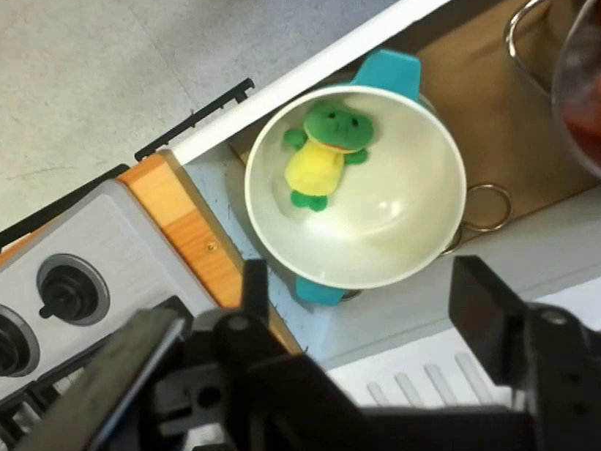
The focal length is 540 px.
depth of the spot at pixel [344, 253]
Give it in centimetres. About 36.1 cm.
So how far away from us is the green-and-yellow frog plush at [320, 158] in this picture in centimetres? About 34.7 cm.
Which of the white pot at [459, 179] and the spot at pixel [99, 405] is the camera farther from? The white pot at [459, 179].
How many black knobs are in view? Two
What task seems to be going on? The gripper seems to be putting a plush toy into a pot in a drawer or taking it out.
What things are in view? Plush toy, white pot with teal handles, open drawer, stove knobs, gripper, floor
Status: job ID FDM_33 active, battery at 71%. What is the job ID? The job ID is FDM_33.
